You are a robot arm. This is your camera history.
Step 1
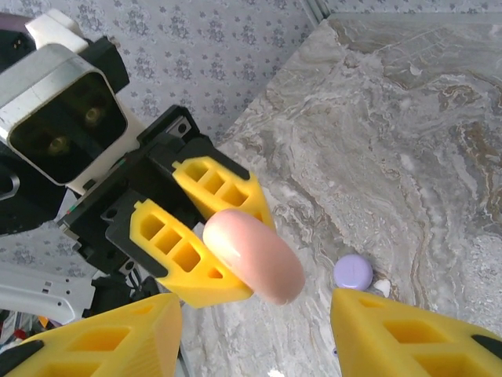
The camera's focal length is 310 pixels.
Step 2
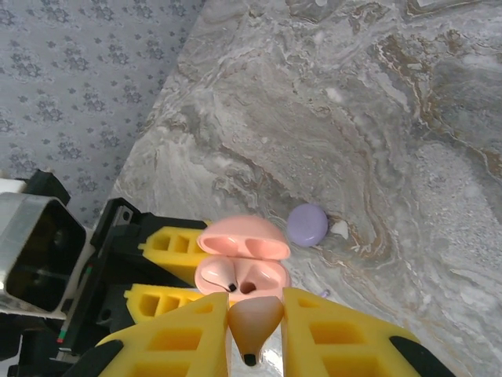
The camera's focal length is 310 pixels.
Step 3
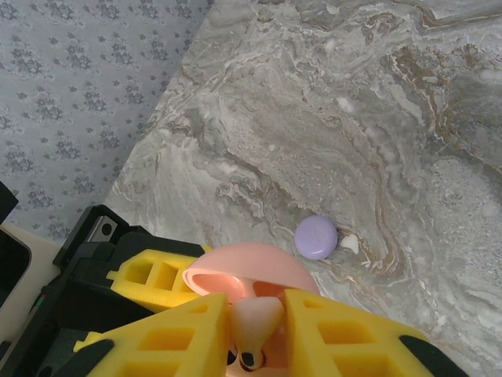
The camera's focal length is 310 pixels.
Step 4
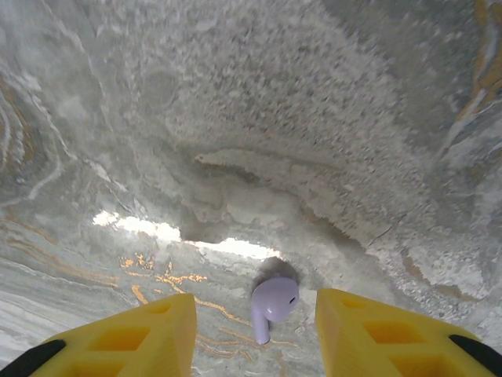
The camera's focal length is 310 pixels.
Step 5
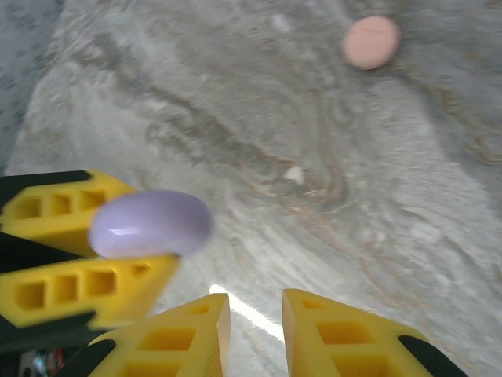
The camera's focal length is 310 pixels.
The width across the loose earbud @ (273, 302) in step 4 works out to 15mm.
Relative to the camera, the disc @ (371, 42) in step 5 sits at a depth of 288mm.
